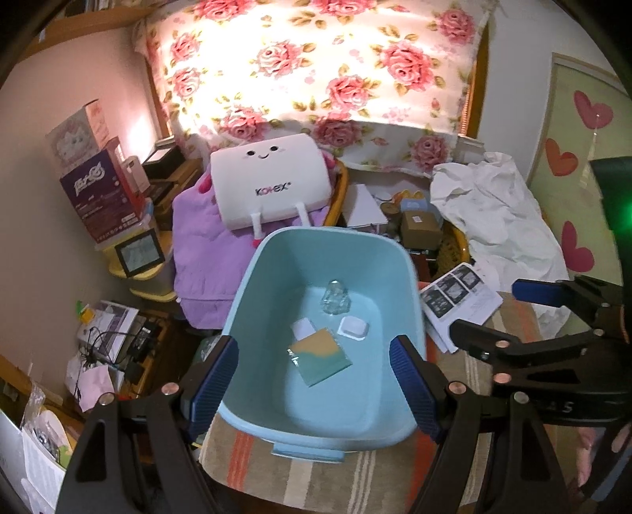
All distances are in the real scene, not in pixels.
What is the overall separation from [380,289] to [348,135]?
714 mm

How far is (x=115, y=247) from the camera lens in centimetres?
66.3

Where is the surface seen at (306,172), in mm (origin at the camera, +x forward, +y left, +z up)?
(695, 14, 305)

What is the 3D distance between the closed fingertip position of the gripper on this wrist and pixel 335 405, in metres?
0.291

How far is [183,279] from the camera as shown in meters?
0.773

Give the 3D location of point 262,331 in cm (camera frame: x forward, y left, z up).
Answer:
(39.3, 8.3, -9.9)

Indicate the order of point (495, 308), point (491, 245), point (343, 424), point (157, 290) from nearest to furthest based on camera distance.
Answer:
point (343, 424) → point (495, 308) → point (491, 245) → point (157, 290)

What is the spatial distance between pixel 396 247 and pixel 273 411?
13.25 inches

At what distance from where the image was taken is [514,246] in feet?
2.047

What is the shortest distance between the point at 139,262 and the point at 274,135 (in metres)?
0.738

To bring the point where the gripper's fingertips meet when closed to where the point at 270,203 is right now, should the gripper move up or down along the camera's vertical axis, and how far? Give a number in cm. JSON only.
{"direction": "up", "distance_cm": 23.8}

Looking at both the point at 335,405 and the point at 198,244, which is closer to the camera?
the point at 335,405

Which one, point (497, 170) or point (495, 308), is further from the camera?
point (497, 170)

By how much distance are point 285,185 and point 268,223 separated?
128 mm

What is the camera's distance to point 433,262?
0.912 m

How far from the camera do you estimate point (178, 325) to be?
78.2 cm

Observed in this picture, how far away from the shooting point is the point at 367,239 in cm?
41.5

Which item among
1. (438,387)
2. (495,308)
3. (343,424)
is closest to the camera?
(438,387)

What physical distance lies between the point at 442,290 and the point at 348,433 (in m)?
0.343

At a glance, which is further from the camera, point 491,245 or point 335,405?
point 491,245

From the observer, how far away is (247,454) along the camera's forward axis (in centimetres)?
29.9

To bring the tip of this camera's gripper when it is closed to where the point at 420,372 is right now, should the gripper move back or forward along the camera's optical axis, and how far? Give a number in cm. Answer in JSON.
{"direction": "back", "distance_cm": 4.6}

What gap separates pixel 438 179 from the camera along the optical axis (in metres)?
0.762

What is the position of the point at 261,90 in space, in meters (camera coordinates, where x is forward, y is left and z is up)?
(0.749, 0.199, 0.724)

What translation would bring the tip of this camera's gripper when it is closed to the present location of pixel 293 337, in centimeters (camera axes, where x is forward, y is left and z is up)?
(30.2, 3.2, -8.4)

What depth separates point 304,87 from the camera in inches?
28.86

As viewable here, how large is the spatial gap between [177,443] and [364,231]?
819 mm
